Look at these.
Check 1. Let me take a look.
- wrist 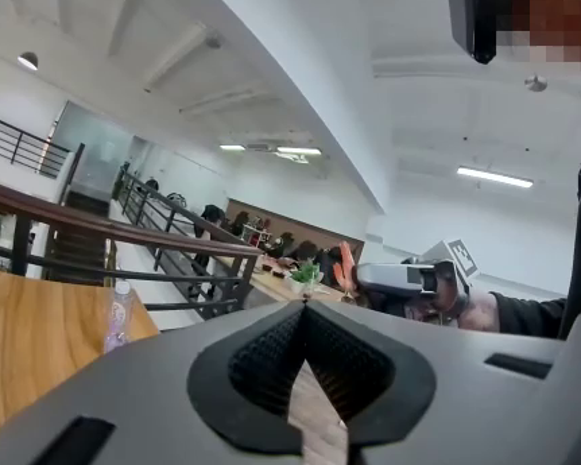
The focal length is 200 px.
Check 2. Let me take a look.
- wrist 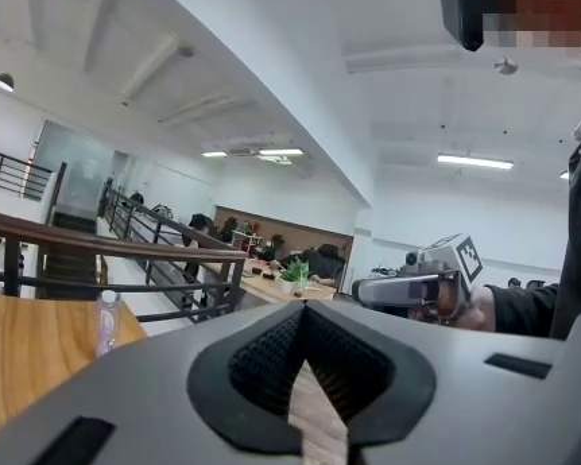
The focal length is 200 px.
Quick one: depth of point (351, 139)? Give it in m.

2.1

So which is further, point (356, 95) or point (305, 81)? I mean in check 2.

point (356, 95)

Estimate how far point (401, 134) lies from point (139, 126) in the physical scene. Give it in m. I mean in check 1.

5.6

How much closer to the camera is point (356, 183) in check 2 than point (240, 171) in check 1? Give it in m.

3.2

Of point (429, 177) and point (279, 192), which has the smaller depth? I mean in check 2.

point (429, 177)

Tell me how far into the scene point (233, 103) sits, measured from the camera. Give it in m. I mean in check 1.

3.3

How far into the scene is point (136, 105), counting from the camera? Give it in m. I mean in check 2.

3.7

